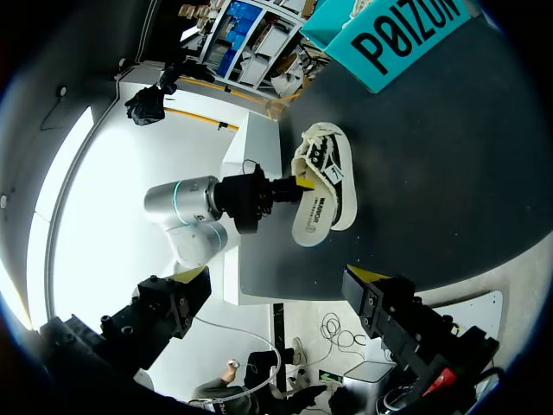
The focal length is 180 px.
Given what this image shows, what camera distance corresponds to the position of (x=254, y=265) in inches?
26.39

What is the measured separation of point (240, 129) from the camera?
2.487ft

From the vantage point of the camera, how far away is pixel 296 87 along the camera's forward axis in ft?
6.963

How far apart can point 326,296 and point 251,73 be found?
2473 millimetres

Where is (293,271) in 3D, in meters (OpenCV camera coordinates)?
(0.039, 0.172, 0.451)

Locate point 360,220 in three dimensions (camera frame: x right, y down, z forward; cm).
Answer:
(14.9, 2.6, 30.7)

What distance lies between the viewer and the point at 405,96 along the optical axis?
0.234 metres

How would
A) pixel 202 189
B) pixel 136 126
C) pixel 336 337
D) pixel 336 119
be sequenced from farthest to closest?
pixel 136 126, pixel 336 337, pixel 336 119, pixel 202 189

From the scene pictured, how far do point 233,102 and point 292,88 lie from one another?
0.830m

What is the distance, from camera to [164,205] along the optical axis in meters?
0.330

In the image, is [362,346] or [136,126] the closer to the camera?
[362,346]

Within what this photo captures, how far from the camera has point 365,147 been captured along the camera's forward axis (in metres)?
0.321

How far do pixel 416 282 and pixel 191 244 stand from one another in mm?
405

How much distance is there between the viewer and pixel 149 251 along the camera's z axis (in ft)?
4.178

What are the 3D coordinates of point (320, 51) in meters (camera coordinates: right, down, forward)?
(0.397, -1.468, 1.238)

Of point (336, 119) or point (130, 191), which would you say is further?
point (130, 191)

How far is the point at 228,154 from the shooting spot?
34.97 inches

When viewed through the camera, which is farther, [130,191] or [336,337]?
[130,191]

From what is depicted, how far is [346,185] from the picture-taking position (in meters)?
0.323

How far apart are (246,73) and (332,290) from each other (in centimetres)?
246.8

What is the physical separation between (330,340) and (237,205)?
1354 mm

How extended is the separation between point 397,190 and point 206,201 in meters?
0.338

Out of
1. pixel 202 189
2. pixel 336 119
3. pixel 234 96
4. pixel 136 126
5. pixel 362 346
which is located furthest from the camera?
pixel 234 96
